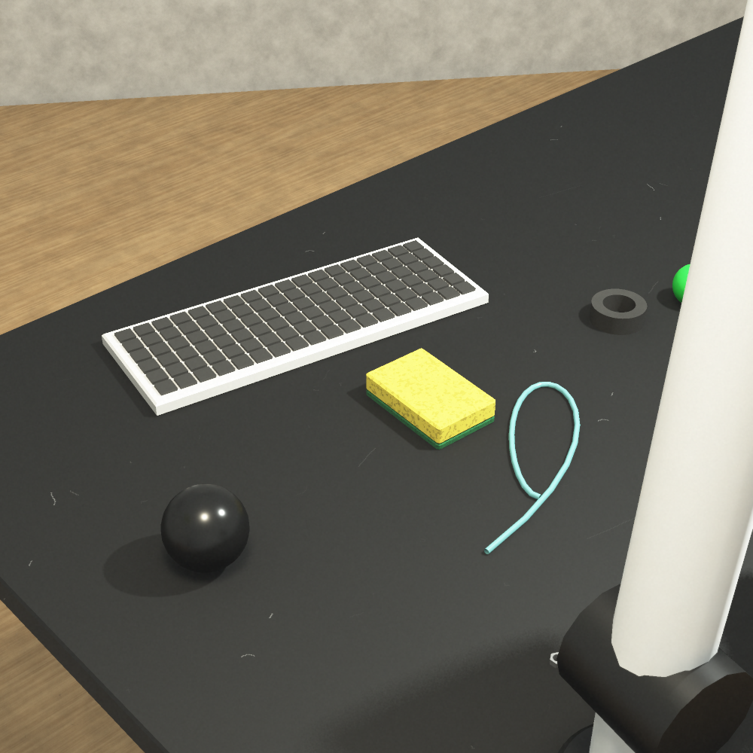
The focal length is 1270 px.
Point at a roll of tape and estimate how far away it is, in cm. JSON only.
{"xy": [616, 319], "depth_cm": 122.2}
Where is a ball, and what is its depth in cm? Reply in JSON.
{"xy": [205, 528], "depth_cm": 92.9}
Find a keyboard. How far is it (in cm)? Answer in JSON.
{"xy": [288, 324], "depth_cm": 121.5}
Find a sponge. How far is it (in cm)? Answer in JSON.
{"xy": [430, 398], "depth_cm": 110.7}
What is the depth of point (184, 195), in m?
3.257
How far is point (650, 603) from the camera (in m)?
0.661
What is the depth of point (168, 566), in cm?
97.6
